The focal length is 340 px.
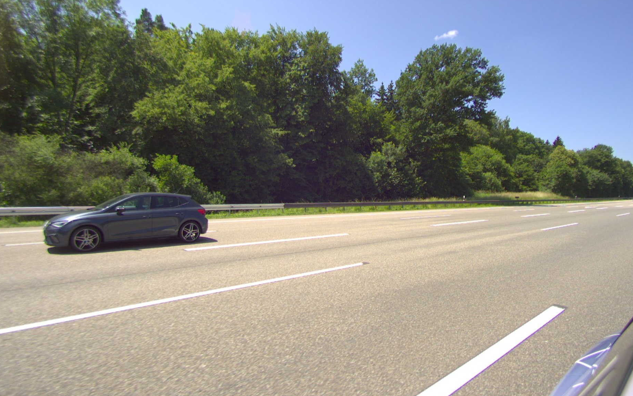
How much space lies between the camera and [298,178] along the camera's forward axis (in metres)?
39.0

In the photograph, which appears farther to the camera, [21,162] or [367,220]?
[21,162]

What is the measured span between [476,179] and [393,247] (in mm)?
73424

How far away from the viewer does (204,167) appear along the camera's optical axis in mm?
30092

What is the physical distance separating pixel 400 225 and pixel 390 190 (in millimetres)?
34099

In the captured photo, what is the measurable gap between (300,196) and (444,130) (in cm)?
2421

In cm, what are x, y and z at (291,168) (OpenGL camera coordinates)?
(-264, 301, -3601)

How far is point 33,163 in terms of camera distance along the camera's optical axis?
18.2m

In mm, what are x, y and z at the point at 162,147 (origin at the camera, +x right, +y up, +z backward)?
(-12940, 4101, -28409)

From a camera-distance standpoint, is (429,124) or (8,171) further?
(429,124)

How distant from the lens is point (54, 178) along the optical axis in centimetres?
1884

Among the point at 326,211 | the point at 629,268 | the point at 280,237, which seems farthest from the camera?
the point at 326,211

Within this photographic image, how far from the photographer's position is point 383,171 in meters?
47.5

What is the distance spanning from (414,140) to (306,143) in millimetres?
21633

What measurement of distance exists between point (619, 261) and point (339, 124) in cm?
3412

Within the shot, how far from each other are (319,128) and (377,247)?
1297 inches

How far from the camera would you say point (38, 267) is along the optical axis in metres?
6.55

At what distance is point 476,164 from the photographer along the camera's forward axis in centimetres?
7409

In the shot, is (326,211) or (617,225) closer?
(617,225)

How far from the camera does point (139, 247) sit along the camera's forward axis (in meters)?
9.04

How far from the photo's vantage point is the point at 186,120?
95.2 ft

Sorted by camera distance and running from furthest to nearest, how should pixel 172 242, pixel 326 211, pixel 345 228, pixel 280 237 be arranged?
pixel 326 211 > pixel 345 228 > pixel 280 237 > pixel 172 242

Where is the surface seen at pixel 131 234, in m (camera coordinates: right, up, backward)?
(-4.86, -0.92, -8.94)
